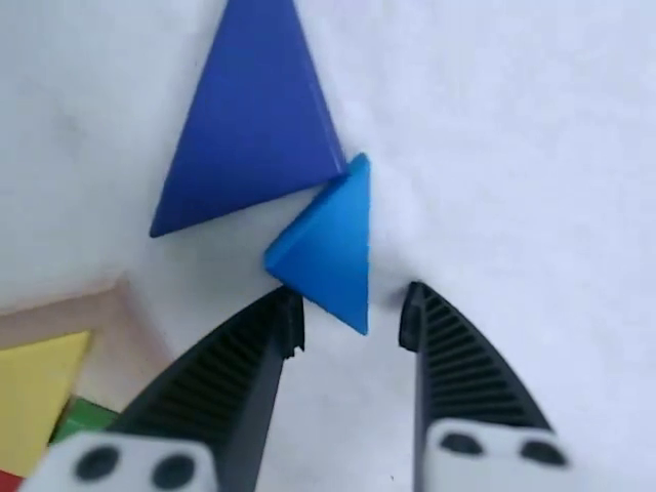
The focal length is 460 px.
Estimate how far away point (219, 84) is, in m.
0.101
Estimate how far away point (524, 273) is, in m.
0.118
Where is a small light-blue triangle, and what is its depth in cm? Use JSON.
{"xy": [330, 247], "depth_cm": 11.4}
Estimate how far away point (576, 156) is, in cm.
10.5
